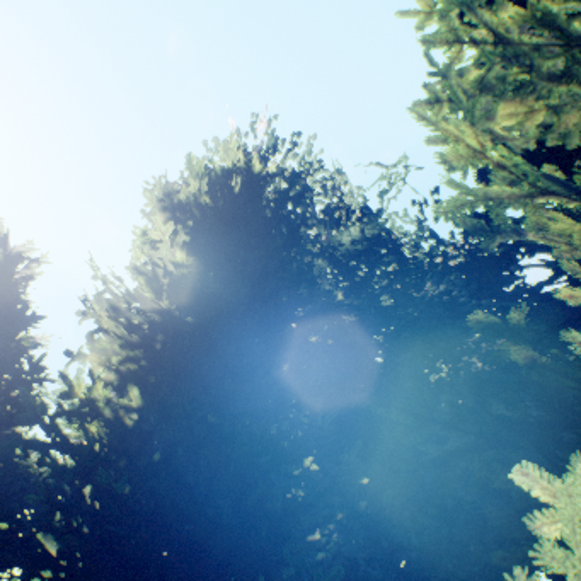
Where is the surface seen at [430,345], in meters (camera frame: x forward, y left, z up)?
(23.18, -5.62, -2.31)

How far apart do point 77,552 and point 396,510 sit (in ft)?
42.4

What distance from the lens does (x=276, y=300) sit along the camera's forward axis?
10.4 metres

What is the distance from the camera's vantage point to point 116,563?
7.41 meters

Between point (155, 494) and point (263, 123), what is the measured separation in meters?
18.8

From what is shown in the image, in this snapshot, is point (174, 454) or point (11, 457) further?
point (11, 457)

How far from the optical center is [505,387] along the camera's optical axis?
5584 mm

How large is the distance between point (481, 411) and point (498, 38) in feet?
15.5

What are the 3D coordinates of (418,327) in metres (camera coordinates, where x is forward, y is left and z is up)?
(22.80, -5.05, -1.58)

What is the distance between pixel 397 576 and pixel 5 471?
72.0 feet

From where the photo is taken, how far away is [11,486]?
94.4 ft

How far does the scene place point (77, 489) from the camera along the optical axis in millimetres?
8049

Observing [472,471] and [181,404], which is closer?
[472,471]

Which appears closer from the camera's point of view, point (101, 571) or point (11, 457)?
point (101, 571)

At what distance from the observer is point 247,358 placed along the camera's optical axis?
10.9 metres

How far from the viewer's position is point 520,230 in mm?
5671

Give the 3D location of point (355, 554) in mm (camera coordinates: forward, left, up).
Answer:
(18862, -2153, -9180)

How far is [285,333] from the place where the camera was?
36.4 feet

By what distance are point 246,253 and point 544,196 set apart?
25.2 ft

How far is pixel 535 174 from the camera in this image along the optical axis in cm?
496

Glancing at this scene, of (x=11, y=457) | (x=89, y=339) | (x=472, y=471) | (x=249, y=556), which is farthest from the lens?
(x=11, y=457)

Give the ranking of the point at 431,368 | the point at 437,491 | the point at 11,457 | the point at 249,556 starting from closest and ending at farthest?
the point at 249,556
the point at 437,491
the point at 431,368
the point at 11,457

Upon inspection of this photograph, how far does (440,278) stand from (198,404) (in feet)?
57.7
